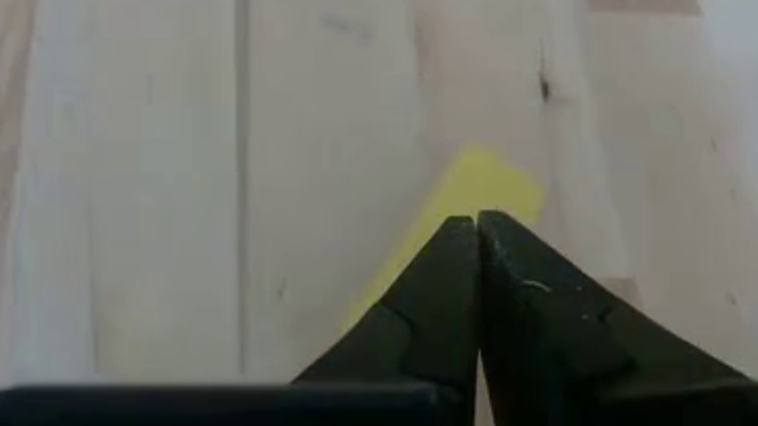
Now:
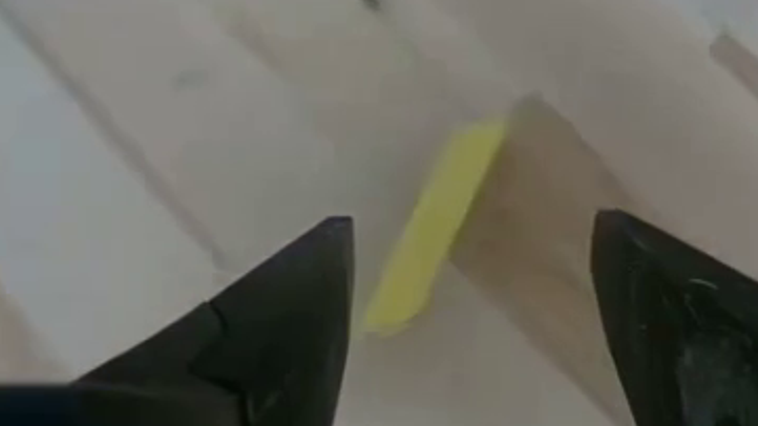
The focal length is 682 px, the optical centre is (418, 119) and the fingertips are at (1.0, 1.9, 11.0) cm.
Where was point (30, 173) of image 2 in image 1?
out of view
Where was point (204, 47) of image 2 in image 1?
[378, 14]
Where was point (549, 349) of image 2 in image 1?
out of view
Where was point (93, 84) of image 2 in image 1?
out of view
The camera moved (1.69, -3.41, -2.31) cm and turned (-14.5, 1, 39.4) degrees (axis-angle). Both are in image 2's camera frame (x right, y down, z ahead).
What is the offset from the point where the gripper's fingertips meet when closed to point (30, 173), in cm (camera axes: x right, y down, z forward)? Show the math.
In image 1: out of view, so can't triangulate
Depth ≈ 18.0 cm
Right of the camera = (x − centre x) × depth ÷ focal length = (30 − 418) × 18.0 ÷ 682 = -10.2 cm
Down from the camera = (y − centre y) × depth ÷ focal length = (173 − 119) × 18.0 ÷ 682 = 1.4 cm
From the fingertips = (right, down, depth) − fingertips = (-10.2, 1.4, 18.0) − (1.0, 1.9, 11.0) = (-11.2, -0.5, 7.0) cm
Is that point where the fingertips would close? no
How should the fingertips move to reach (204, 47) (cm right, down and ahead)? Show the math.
In image 1: (378, 14)
Lens distortion: small
Corrected for the turn = (378, 14) rotated by (14.5, -1, -39.4) degrees = (243, -101)
Disparity in y = -101 − 47 = -148 px
Pixels from centre = -101 − 119 = -220 px
Depth = (focal length × move down − pixels from centre × move ahead) ÷ disparity = (682 × (-3.41) − (-220) × (-2.31)) ÷ (-148) = (-2325.62 − 508.2) ÷ (-148) = -2833.82 ÷ (-148) = 19.1 cm
Right of the camera = (x − centre x) × depth ÷ focal length = (204 − 418) × 19.1 ÷ 682 = -6.0 cm
Down from the camera = (y − centre y) × depth ÷ focal length = (47 − 119) × 19.1 ÷ 682 = -2.0 cm
From the fingertips = (right, down, depth) − fingertips = (-6.0, -2.0, 19.1) − (1.0, 1.9, 11.0) = (-7.0, -3.9, 8.1) cm
Is that point where the fingertips would close? no
